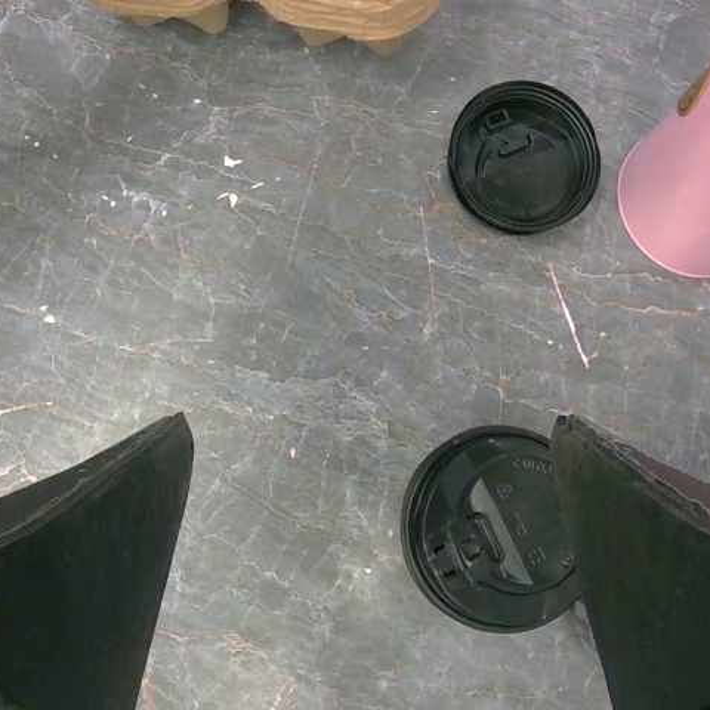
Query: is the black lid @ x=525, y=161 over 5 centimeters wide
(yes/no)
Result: yes
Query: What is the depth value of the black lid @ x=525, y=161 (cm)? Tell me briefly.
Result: Somewhere near 39.4 centimeters.
